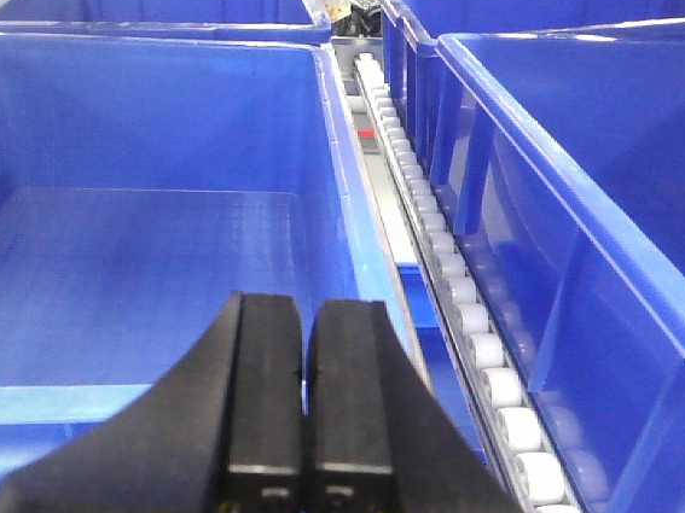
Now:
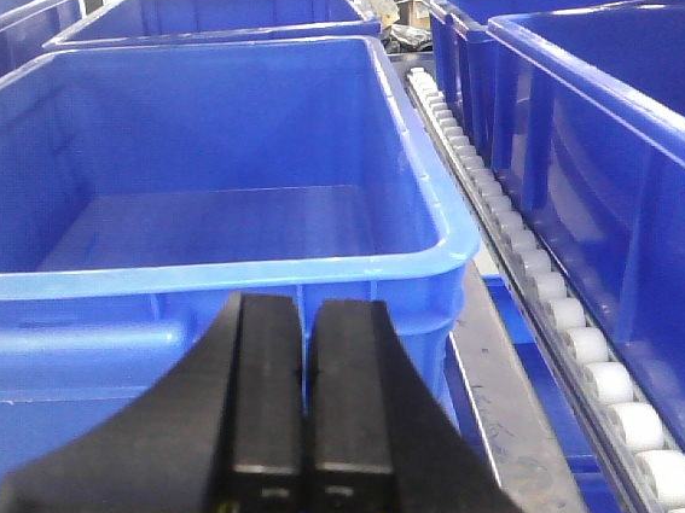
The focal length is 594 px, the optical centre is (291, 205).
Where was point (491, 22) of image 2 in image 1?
[440, 40]
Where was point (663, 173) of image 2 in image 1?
[590, 251]
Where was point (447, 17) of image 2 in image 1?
[399, 20]
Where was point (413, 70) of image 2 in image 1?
[361, 56]
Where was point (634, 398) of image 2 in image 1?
[542, 445]
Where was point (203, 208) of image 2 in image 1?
[135, 210]
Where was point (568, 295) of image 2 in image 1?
[490, 327]
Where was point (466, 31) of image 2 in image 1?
[416, 43]
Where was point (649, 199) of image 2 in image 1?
[573, 270]
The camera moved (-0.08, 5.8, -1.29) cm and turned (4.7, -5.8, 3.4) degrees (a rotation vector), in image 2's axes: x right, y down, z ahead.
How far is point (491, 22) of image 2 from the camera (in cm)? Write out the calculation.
Match in image 1: (440, 40)
Lens distortion: small
Without the rotation = (440, 40) rotated by (-4.7, 5.8, -3.4) degrees = (493, 77)
Disparity in y = 77 - 22 = 55 px
Pixels from centre = 77 - 205 = -128 px
Depth = (focal length × move down - pixels from centre × move ahead) / disparity = (594 × 5.8 - (-128) × (-1.29)) / 55 = (3445.2 - 165.12) / 55 = 3280.08 / 55 = 59.6 cm
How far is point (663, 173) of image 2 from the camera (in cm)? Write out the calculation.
Match in image 1: (590, 251)
Lens distortion: small
Without the rotation = (590, 251) rotated by (-4.7, 5.8, -3.4) degrees = (677, 284)
Disparity in y = 284 - 173 = 111 px
Pixels from centre = 284 - 205 = 79 px
Depth = (focal length × move down - pixels from centre × move ahead) / disparity = (594 × 5.8 - 79 × (-1.29)) / 111 = (3445.2 - (-101.91)) / 111 = 3547.11 / 111 = 32.0 cm
